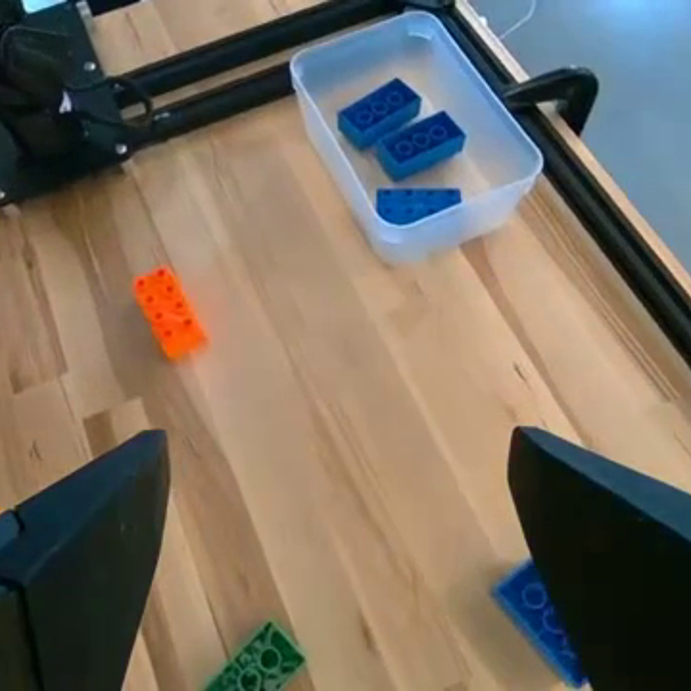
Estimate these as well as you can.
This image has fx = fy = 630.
If a laser dot intended for the orange-red studded plastic brick located at 179,333 fell on the blue block located at 430,141, would the dot be off to the right or left of where it should be?
right

If this photo were flipped top-to-bottom, would the blue block located at 430,141 be to the left or right of the orange-red studded plastic brick located at 179,333?
right

Cutting away the image from the top down, is the blue block located at 430,141 gone before the green block located at 267,661?
yes

If you index the photo as a matrix with rows counted from the top, does the blue block located at 430,141 sit in a later row than the orange-red studded plastic brick located at 179,333?
no

